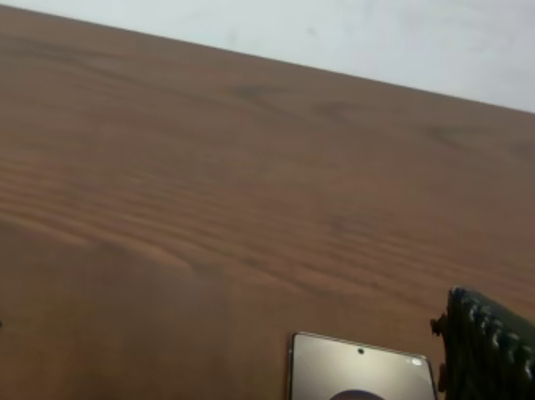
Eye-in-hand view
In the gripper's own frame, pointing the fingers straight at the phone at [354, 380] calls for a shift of 3 inches to the right and 6 inches down.
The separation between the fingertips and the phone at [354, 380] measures 8 inches.
